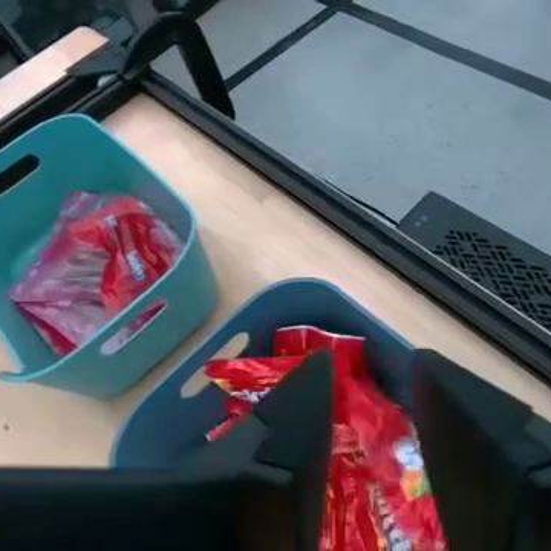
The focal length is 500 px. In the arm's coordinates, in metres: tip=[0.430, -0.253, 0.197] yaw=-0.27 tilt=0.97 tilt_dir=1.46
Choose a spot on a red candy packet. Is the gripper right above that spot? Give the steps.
Red candy packet: pixel (363, 444)
Going straight down, the gripper lands at: (428, 508)
Error right in the image ≈ -0.023 m
Error up in the image ≈ 0.015 m
Image right, in the arm's axes = (cos(yaw), sin(yaw)) = (cos(-0.27), sin(-0.27)) = (0.964, -0.267)
Image up, in the arm's axes = (-sin(yaw), cos(yaw)) = (0.267, 0.964)
Move = error right · image right + error up · image up = -0.023 · (0.964, -0.267) + 0.015 · (0.267, 0.964) = (-0.018, 0.021) m
Goal = tip + move = (0.430, -0.253) + (-0.018, 0.021) = (0.412, -0.232) m
Length of the move = √((-0.018)² + 0.021²) = 0.028 m
Lined up (within 0.02 m)? 0.028 ≥ 0.02, so no
